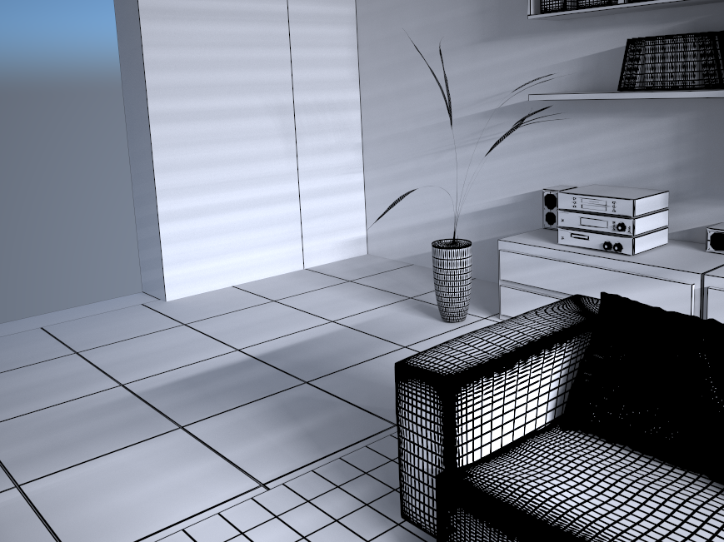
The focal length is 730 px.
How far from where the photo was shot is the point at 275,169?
5.10m

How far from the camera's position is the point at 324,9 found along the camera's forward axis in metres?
5.13

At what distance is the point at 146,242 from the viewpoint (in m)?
4.83

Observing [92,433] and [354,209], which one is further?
[354,209]

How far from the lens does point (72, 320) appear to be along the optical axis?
14.7 ft

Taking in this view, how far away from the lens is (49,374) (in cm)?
364

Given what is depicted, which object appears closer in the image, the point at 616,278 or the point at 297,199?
the point at 616,278

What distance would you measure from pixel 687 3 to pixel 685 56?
10.4 inches

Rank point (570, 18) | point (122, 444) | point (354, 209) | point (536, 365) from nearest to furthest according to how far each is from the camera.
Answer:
point (536, 365) < point (122, 444) < point (570, 18) < point (354, 209)

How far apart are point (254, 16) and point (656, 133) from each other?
2.68 m

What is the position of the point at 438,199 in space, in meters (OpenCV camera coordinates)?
(0.53, -0.50, 5.03)

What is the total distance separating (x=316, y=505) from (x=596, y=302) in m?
1.13

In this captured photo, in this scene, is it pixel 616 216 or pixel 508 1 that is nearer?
pixel 616 216

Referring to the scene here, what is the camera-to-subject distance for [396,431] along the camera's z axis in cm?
286

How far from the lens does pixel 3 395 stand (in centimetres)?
343

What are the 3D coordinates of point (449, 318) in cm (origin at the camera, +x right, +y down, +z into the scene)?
(48, 26, 402)

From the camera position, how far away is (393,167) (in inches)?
210

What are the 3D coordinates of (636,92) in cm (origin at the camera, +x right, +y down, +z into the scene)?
(133, -86, 344)

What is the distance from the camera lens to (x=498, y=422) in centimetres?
205

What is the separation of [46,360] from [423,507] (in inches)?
98.4

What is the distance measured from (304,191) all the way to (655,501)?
385 centimetres

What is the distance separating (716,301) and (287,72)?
3.19 metres

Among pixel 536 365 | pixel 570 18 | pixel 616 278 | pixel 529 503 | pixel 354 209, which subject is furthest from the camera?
pixel 354 209
